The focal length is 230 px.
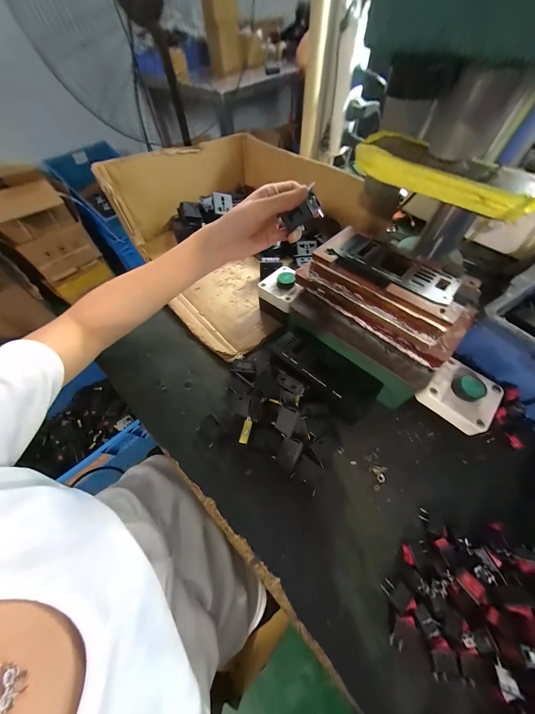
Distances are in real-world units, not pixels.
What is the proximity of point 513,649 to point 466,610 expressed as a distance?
3.3cm

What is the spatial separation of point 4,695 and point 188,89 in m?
1.41

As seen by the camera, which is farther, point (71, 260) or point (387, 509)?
point (71, 260)

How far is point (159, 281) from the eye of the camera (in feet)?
0.99

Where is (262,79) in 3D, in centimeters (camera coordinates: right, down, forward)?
(-2.4, -127.0, 104.5)

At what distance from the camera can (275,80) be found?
1115 millimetres

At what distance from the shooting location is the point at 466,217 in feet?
1.03

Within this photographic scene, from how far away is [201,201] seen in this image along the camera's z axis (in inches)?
18.00

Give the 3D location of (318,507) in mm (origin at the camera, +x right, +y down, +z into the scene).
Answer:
(58, 171, 260)

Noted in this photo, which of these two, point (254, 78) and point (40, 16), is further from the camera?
point (254, 78)

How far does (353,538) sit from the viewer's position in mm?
238

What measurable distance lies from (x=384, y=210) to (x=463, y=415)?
332mm

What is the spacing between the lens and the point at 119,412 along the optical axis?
86.5 centimetres

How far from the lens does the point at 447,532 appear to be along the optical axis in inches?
8.94

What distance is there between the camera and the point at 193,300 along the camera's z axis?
0.41m

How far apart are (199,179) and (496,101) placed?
1.756ft

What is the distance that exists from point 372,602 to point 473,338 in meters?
0.31

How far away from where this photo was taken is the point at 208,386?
32.9 cm

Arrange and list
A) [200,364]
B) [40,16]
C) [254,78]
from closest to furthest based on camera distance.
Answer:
1. [200,364]
2. [40,16]
3. [254,78]

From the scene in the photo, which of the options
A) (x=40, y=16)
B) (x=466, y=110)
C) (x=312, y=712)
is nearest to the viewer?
(x=466, y=110)

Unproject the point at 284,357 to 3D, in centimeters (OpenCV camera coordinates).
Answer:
(2.3, 0.1, 31.0)

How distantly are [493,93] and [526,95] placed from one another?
14.6 cm

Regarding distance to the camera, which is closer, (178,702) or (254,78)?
(178,702)
